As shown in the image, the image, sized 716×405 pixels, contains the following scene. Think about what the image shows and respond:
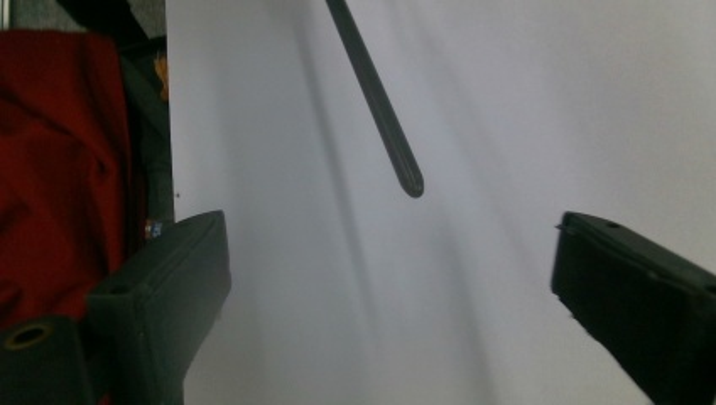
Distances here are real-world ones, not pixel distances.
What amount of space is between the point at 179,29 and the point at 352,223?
0.467 ft

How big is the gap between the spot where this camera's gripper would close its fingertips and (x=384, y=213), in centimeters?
5.7

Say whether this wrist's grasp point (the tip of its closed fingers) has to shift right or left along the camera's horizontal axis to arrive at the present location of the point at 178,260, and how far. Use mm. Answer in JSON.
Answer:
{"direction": "left", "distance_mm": 44}

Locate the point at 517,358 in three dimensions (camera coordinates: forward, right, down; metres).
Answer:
(0.153, 0.067, 0.066)

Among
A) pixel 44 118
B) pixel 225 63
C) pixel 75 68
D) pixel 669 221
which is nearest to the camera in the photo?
pixel 669 221

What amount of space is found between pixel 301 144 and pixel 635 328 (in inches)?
5.75

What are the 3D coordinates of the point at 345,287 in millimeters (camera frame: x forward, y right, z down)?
(165, -5, 39)

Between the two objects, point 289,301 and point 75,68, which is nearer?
point 289,301

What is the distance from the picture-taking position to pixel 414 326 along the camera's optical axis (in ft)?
0.523

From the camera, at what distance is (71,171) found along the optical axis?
0.224 m

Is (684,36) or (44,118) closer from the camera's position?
(684,36)

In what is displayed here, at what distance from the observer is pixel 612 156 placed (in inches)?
6.46

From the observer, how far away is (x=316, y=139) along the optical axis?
179 mm

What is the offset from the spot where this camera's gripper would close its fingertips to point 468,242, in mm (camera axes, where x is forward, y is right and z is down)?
(51, 41, 12)

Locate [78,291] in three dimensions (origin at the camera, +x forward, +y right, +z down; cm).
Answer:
(21.3, -16.3, 5.3)

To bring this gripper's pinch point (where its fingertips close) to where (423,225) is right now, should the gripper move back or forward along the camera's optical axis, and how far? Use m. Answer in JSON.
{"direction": "forward", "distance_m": 0.054}

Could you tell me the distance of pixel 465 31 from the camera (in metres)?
0.182

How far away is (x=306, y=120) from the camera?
18.1cm

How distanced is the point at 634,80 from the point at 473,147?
8.1 centimetres

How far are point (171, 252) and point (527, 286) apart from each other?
14.2 cm

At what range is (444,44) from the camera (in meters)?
0.181

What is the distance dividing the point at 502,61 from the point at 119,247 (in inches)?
9.51

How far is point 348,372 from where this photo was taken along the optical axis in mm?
159

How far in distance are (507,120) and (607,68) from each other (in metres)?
0.053

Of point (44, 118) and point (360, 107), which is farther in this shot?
point (44, 118)

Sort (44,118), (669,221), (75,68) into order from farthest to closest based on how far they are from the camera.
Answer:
1. (75,68)
2. (44,118)
3. (669,221)

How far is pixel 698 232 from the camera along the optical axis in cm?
15.5
